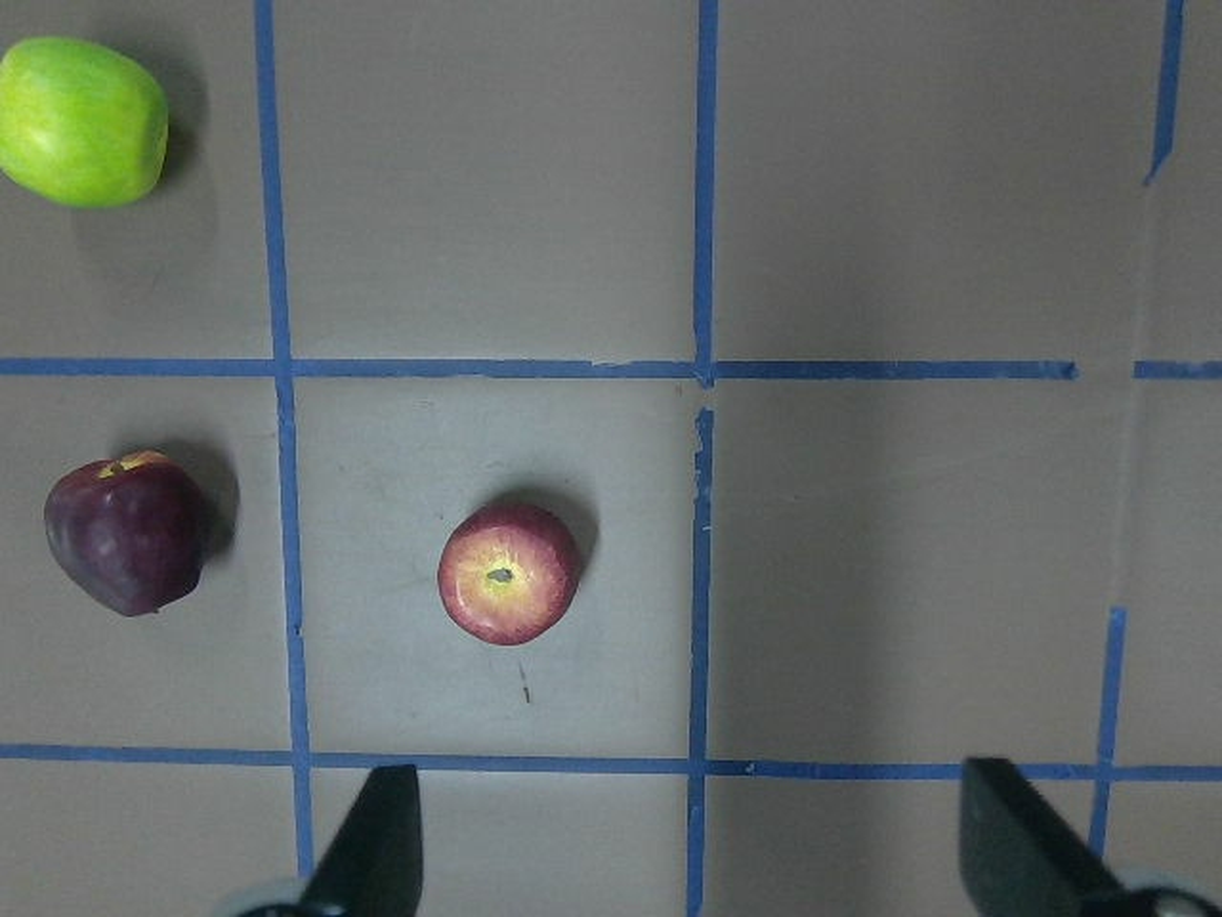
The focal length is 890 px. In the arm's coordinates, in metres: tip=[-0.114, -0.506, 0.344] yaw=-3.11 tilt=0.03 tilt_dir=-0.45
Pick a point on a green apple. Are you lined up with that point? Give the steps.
Green apple: pixel (83, 109)
Spot straight below the gripper: (659, 500)
Error right in the image ≈ -0.279 m
Error up in the image ≈ 0.206 m
Image right, in the arm's axes = (cos(yaw), sin(yaw)) = (cos(-3.11), sin(-3.11)) = (-1.000, -0.032)
Image up, in the arm's axes = (-sin(yaw), cos(yaw)) = (0.032, -1.000)
Move = error right × image right + error up × image up = -0.279 × (-1.000, -0.032) + 0.206 × (0.032, -1.000) = (0.286, -0.197) m
New position = tip + move = (-0.114, -0.506) + (0.286, -0.197) = (0.172, -0.703) m
Length of the move = √(0.286² + (-0.197)²) = 0.347 m
Lined up (within 0.02 m)? 0.347 ≥ 0.02, so no
